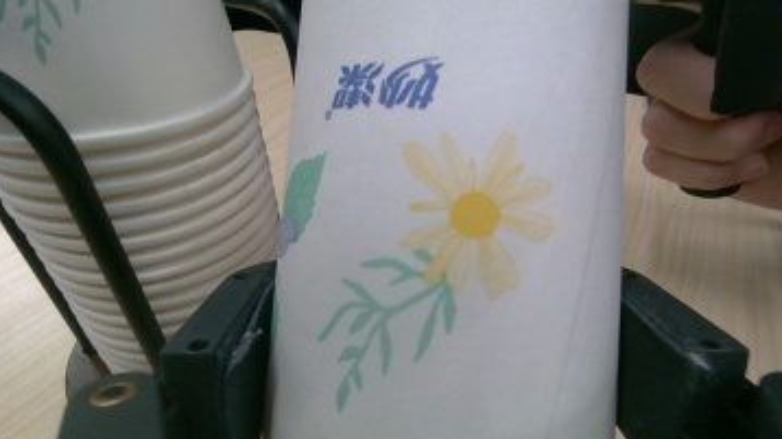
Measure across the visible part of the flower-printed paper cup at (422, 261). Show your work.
True size ≈ 4.6 cm
Opposite edges: (280, 260), (618, 263)
Apparent size = sqrt((618 - 280)^2 + (263 - 260)^2) = 338 px
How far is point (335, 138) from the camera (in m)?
0.059
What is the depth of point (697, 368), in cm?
5.7
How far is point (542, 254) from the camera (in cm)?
5.6
